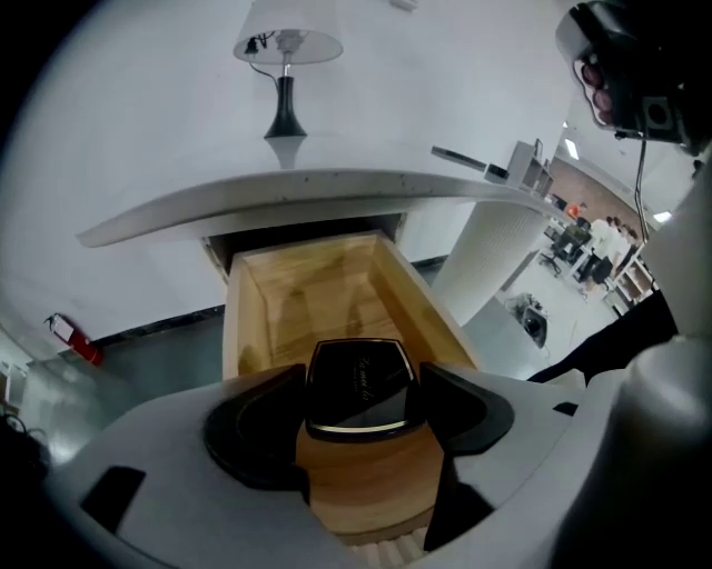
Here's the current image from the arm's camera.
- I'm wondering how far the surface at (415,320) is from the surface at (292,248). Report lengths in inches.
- Around 7.8 in.
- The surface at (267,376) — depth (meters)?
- Around 0.076 m.
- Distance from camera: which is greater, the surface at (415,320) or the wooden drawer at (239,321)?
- The surface at (415,320), it's more distant.
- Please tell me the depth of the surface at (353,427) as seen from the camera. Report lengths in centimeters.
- It's about 7.6 cm away.
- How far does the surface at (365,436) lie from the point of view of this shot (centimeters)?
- I'd say 7.3 cm.
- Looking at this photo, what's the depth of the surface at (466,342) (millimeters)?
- 152 mm or so.
